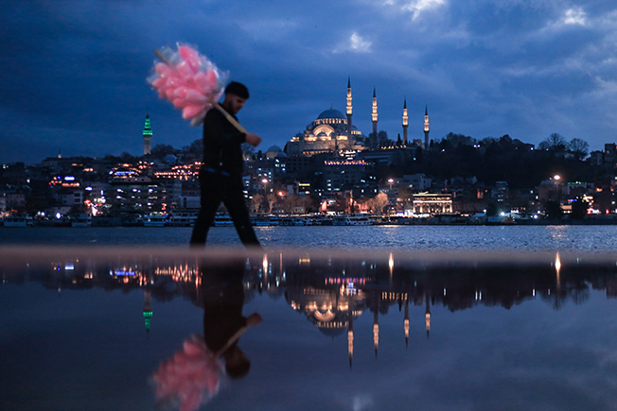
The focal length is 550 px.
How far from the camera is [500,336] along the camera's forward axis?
15.8 ft

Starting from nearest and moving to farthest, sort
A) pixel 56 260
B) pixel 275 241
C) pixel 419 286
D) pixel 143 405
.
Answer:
pixel 143 405
pixel 419 286
pixel 56 260
pixel 275 241

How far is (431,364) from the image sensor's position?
3.98 meters

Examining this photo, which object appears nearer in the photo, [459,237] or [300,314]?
[300,314]

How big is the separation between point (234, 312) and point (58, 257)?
9248 millimetres

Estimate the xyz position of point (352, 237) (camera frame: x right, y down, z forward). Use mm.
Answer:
(2897, 2121, 36361)

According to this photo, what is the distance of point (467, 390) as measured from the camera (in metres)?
3.46

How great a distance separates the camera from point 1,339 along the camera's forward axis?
465 centimetres

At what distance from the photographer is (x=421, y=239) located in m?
32.3

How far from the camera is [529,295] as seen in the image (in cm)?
722

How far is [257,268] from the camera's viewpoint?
32.3 feet

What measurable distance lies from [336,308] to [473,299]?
1874mm

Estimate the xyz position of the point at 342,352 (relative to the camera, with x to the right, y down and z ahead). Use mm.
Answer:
(258, 1135, 4264)

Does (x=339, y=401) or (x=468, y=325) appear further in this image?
(x=468, y=325)

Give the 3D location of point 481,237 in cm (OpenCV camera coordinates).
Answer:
(1123, 209, 3594)

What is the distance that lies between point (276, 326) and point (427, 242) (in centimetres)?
2344

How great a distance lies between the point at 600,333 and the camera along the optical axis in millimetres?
5085

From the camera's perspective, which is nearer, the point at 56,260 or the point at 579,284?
the point at 579,284

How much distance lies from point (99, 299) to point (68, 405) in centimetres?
373

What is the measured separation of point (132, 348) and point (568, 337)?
370 centimetres

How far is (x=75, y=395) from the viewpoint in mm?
3331

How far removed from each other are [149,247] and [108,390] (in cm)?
1642

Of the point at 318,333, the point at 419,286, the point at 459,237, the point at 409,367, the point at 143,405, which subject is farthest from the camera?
the point at 459,237
